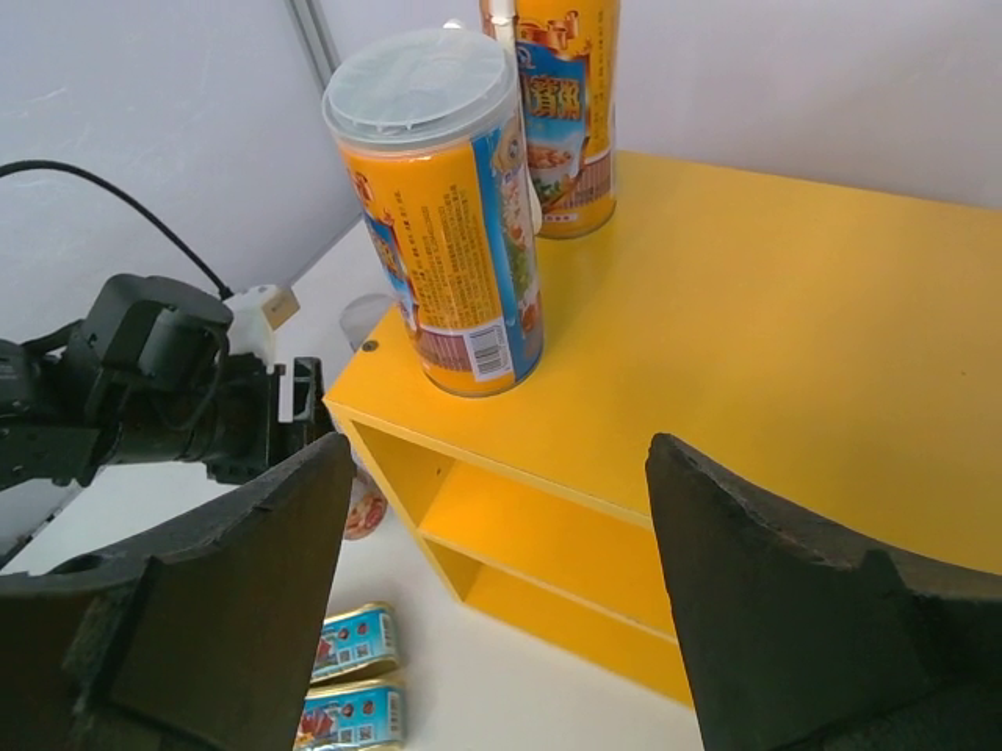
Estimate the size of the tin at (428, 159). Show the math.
True size ~ 15.1 cm
Endpoints: (413, 33), (456, 392)
Size in pixels = sqrt((456 - 413)**2 + (392 - 33)**2) = 362 px
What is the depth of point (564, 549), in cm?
40.8
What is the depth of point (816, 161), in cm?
60.3
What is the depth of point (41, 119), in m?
0.608
